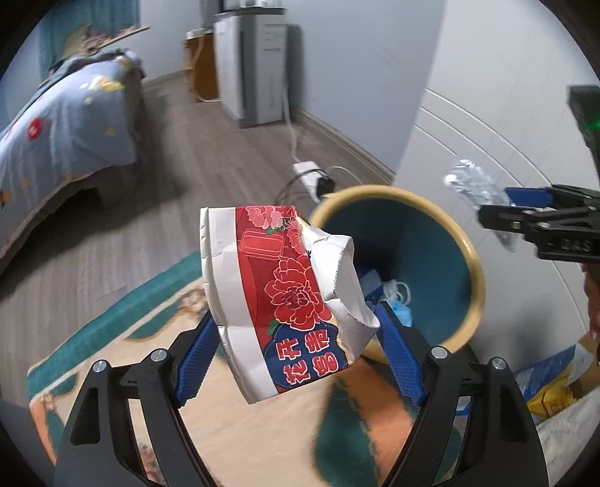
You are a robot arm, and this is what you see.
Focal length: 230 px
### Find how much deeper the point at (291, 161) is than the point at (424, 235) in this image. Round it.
Depth-wise, the point at (291, 161) exceeds the point at (424, 235) by 0.46 m.

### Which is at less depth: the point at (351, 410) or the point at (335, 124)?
Of the two, the point at (351, 410) and the point at (335, 124), the one nearest the camera is the point at (351, 410).

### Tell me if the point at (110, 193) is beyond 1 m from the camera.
no

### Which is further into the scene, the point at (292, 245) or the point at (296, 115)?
Of the two, the point at (292, 245) and the point at (296, 115), the farther is the point at (296, 115).

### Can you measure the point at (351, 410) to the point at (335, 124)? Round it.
distance from the point at (351, 410) to the point at (335, 124) is roughly 0.92 m

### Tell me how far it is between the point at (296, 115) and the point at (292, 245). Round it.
The segment joining the point at (296, 115) and the point at (292, 245) has a length of 1.10 m.

